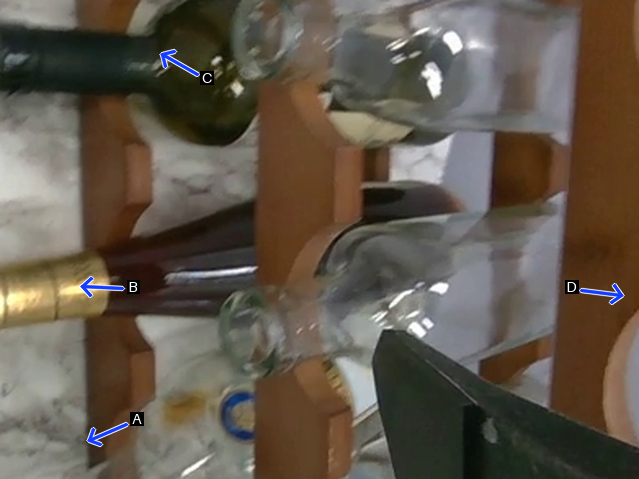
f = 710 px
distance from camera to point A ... 35.1 cm
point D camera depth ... 19.6 cm
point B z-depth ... 28.3 cm
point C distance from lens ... 30.9 cm
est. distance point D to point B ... 19.6 cm
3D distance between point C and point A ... 19.7 cm
